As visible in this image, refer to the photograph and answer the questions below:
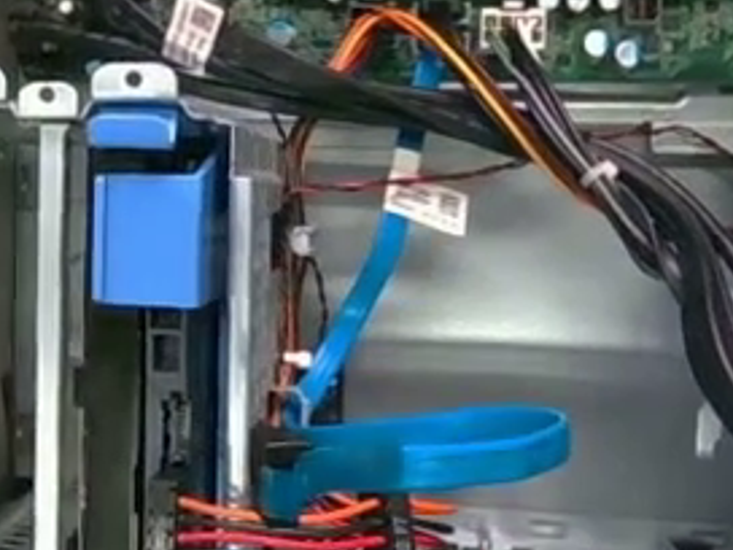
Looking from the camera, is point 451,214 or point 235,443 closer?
point 235,443

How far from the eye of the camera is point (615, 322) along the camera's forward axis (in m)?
0.37

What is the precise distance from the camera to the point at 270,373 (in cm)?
27.0

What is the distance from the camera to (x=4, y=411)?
354 mm

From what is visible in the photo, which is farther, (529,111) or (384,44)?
(384,44)

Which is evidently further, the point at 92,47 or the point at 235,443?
the point at 92,47

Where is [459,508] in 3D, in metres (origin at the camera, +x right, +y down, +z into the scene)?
(0.030, 0.079, 0.376)

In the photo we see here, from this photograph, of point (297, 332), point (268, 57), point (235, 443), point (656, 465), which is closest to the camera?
point (235, 443)

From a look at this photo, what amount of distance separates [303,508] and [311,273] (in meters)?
0.13

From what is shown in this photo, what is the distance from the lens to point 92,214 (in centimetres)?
20.9

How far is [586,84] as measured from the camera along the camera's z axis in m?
0.34

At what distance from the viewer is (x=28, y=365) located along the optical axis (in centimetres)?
36.9

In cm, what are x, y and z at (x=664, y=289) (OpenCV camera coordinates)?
(9.6, 0.4, 36.6)

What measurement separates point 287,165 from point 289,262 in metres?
0.03

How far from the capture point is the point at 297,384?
292 mm

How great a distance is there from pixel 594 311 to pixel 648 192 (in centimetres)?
8.5

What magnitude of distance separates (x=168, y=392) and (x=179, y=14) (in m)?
0.11

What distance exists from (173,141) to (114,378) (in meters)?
0.05

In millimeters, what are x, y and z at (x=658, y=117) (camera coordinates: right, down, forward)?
(91, -50, 349)

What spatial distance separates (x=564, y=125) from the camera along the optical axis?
289 millimetres

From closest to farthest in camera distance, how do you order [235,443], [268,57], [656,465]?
[235,443]
[268,57]
[656,465]

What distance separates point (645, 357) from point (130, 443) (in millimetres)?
204

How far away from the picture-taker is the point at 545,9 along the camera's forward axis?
0.32m
